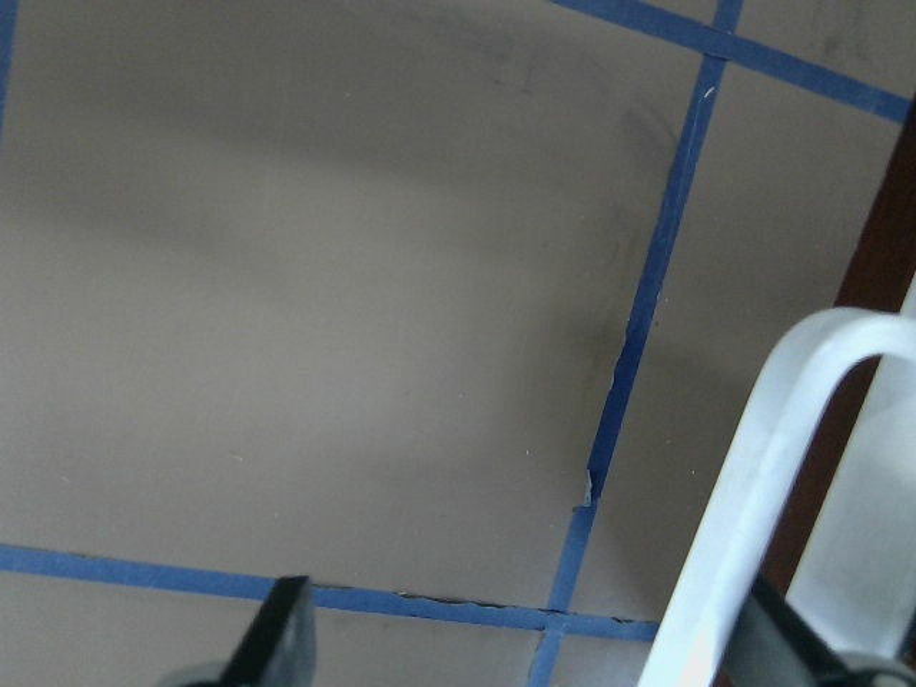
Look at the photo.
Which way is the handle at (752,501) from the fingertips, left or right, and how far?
Approximately 4.7 cm right.

